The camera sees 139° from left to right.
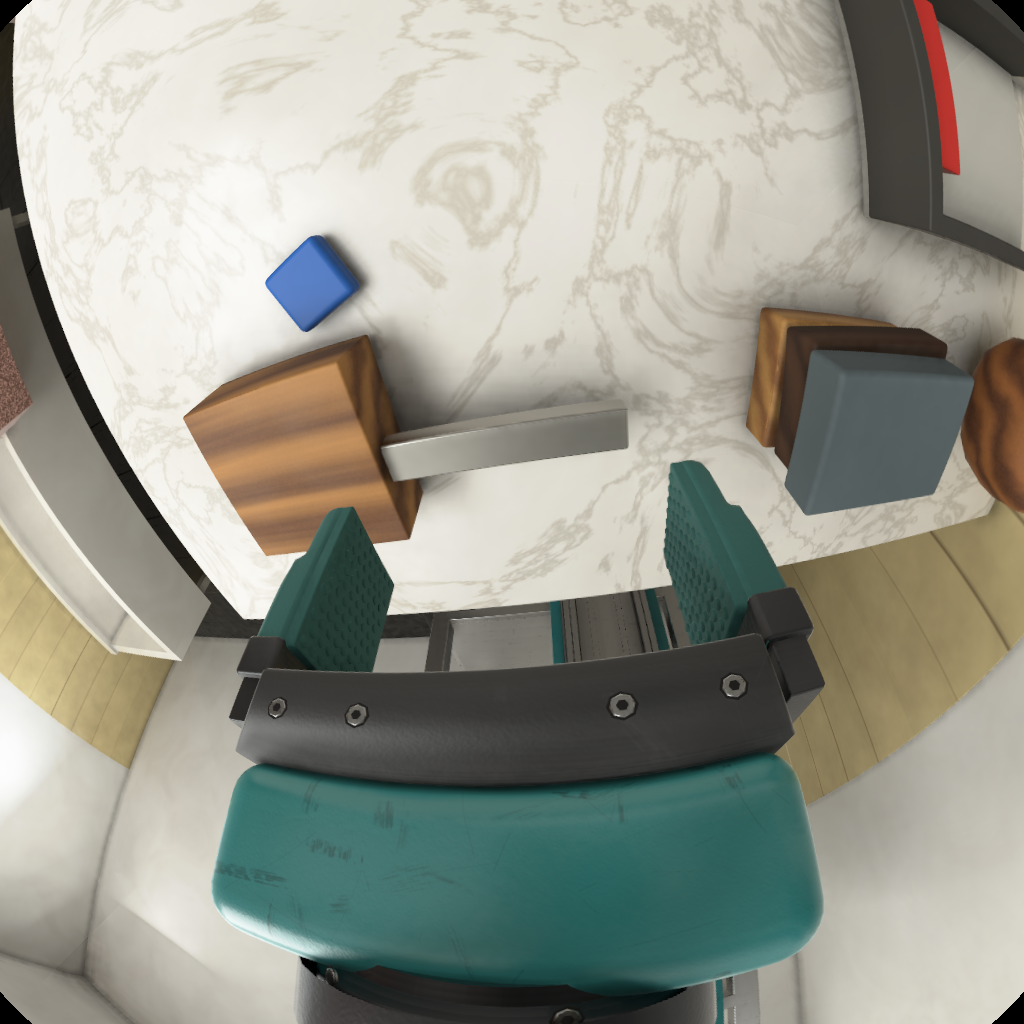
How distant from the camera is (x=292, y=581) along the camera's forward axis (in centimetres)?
10.1

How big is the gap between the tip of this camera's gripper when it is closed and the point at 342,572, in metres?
0.05

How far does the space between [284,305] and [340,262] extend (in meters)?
0.05

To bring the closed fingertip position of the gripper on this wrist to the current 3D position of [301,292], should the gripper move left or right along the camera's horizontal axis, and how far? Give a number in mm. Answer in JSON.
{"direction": "left", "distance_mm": 136}

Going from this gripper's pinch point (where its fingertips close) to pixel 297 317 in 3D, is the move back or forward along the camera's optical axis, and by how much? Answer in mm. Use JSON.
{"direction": "forward", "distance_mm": 102}

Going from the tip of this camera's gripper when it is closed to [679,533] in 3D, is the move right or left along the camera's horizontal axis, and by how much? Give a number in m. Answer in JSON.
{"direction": "right", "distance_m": 0.045}

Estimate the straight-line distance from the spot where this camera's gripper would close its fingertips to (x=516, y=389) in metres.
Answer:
0.18

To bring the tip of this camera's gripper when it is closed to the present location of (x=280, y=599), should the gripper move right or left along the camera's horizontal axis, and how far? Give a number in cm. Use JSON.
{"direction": "left", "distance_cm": 6.1}

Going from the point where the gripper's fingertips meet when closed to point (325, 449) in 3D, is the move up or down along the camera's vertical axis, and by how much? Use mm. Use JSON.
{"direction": "up", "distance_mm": 47}

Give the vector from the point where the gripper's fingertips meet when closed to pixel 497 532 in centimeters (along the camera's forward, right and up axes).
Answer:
(24.4, -1.4, -1.2)

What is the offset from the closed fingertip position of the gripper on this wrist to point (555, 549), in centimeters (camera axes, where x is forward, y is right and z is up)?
(25.6, 3.9, -2.8)

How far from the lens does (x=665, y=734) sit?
0.05 meters

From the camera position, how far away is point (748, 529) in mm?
87

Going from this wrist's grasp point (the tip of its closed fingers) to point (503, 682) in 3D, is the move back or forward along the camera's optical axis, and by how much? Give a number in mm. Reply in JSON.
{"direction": "back", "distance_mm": 67}

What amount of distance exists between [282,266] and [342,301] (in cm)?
4.9

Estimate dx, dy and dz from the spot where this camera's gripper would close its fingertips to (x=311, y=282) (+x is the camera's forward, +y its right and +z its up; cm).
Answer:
(8.8, -12.7, 15.1)

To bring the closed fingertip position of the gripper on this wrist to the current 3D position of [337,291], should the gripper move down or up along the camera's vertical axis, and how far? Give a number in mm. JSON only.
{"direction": "up", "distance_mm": 144}

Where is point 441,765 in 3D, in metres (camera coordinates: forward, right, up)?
(0.054, -0.010, -0.037)

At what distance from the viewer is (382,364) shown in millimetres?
276

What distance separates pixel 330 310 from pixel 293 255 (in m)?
0.05
